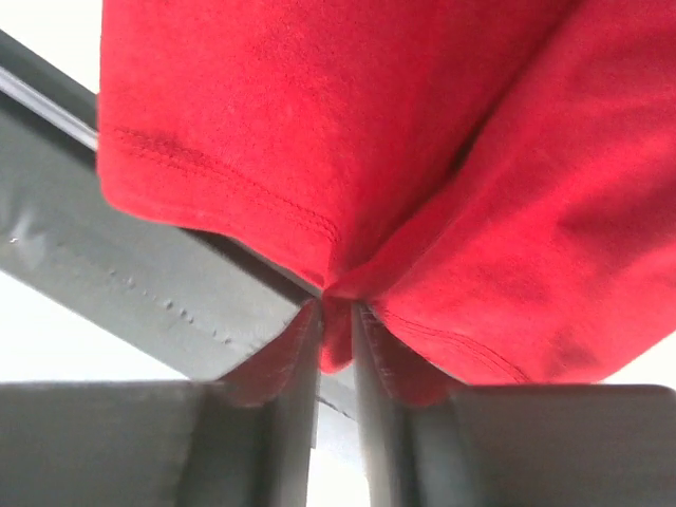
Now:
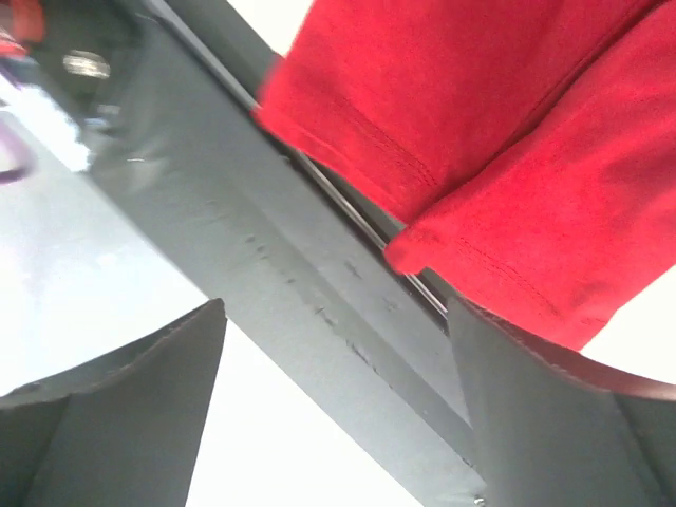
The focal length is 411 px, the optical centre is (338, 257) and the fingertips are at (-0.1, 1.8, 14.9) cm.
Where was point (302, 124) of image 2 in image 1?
[162, 197]
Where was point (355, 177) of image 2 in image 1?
[251, 243]
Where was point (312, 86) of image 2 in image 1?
[154, 150]
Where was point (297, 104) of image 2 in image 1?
[145, 175]
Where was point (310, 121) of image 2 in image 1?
[171, 192]
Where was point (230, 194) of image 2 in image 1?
[127, 263]
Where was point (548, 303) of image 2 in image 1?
[515, 369]
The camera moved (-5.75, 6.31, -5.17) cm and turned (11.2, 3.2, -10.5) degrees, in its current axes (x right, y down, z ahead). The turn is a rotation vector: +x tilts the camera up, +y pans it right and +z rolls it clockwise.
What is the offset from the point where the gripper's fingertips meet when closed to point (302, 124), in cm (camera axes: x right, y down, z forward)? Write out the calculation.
Same point in image 1: (162, 197)
Lens distortion: small
Without the rotation = (162, 197) rotated by (-11.2, -3.2, 10.5) degrees = (144, 243)
Parallax in x = 144 − 302 = -158 px
Pixels from centre = 144 − 338 = -194 px
Depth = (focal length × move right − pixels from centre × move ahead) / parallax = (411 × (-5.75) − (-194) × (-5.17)) / (-158) = (-2363.25 − 1002.98) / (-158) = -3366.23 / (-158) = 21.3 cm
Right of the camera = (x − centre x) × depth / focal length = (302 − 338) × 21.3 / 411 = -1.9 cm
Down from the camera = (y − centre y) × depth / focal length = (124 − 257) × 21.3 / 411 = -6.9 cm
Offset = (right, down, depth) − fingertips = (-1.9, -6.9, 21.3) − (-0.1, 1.8, 14.9) = (-1.8, -8.7, 6.4) cm
Between the fingers? no
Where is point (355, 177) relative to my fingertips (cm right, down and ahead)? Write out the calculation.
Same point in image 1: (251, 243)
Lens distortion: small
Without the rotation = (251, 243) rotated by (-11.2, -3.2, 10.5) degrees = (223, 306)
Parallax in x = 223 − 355 = -132 px
Pixels from centre = 223 − 338 = -115 px
Depth = (focal length × move right − pixels from centre × move ahead) / parallax = (411 × (-5.75) − (-115) × (-5.17)) / (-132) = (-2363.25 − 594.55) / (-132) = -2957.8 / (-132) = 22.4 cm
Right of the camera = (x − centre x) × depth / focal length = (355 − 338) × 22.4 / 411 = 0.9 cm
Down from the camera = (y − centre y) × depth / focal length = (177 − 257) × 22.4 / 411 = -4.4 cm
Offset = (right, down, depth) − fingertips = (0.9, -4.4, 22.4) − (-0.1, 1.8, 14.9) = (1.0, -6.2, 7.5) cm
Between the fingers? no
